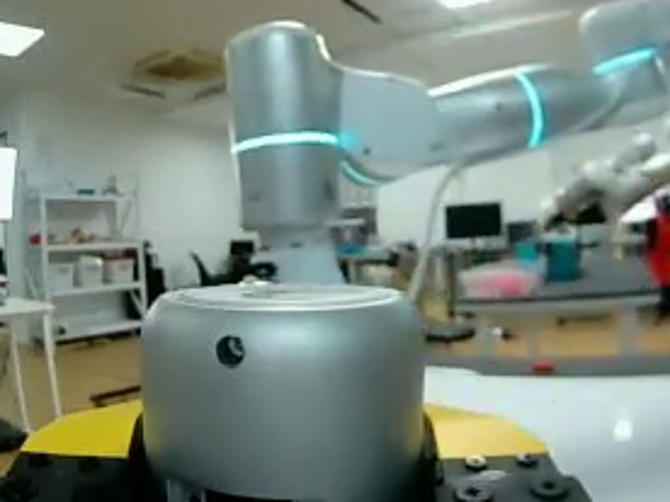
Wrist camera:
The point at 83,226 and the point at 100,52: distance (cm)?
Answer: 199
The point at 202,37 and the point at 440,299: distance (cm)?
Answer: 295
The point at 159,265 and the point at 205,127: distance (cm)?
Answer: 183
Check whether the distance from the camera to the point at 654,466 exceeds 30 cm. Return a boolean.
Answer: True
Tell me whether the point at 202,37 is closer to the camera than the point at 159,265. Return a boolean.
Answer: True
